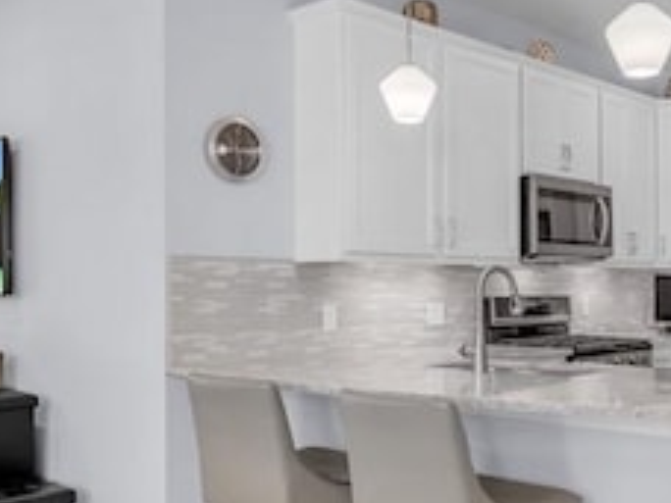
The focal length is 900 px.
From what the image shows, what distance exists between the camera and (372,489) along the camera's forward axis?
7.56ft

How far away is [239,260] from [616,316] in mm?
3005

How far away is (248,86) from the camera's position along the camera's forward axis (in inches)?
151

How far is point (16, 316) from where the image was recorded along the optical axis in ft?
14.8

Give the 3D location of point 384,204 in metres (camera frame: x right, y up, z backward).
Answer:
(0.23, 0.20, -3.91)

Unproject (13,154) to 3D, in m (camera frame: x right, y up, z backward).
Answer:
(-1.47, 0.45, -4.51)

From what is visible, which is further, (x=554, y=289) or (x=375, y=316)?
(x=554, y=289)

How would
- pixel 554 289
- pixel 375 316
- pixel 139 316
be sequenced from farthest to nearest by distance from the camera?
pixel 554 289 > pixel 375 316 > pixel 139 316

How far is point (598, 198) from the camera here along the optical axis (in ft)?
16.1

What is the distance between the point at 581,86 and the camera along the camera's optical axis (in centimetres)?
494

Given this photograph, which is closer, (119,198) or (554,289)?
(119,198)

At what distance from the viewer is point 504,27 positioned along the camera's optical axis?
5052 mm

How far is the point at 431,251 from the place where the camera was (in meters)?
4.11

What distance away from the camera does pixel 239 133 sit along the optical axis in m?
3.76

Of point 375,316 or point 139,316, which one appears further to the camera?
point 375,316

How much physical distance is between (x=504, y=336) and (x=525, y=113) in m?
1.25

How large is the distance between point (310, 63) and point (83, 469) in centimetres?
197

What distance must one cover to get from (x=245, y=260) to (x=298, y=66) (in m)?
0.87

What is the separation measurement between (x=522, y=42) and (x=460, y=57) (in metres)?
1.08

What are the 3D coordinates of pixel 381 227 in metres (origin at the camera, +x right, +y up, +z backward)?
(0.22, 0.10, -3.90)

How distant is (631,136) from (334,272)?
7.48ft

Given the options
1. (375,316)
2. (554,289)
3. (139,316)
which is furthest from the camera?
(554,289)

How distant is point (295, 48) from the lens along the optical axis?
3973mm
